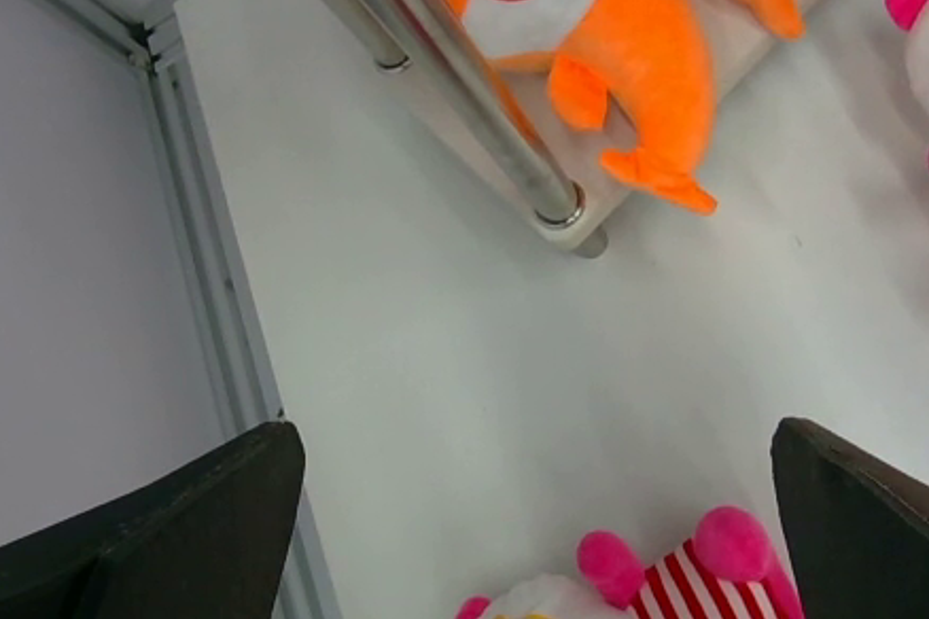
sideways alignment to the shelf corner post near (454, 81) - Left by 0.031 m.
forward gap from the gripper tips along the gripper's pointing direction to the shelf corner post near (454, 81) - 0.200 m.
